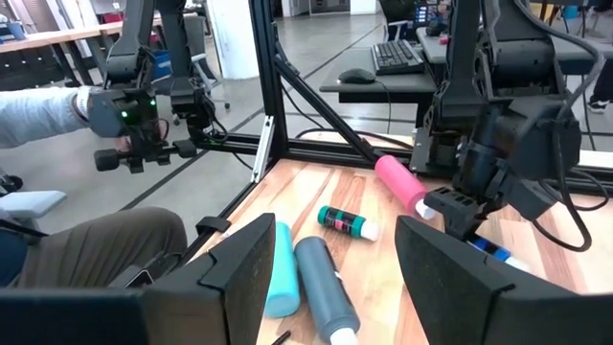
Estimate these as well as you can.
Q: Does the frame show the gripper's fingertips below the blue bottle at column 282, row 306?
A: no
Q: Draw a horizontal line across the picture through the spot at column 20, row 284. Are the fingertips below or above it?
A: above
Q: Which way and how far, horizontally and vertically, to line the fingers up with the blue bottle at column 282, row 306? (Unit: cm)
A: left by 4.1, down by 22.8
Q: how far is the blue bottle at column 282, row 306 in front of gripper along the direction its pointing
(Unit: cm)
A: 20.2
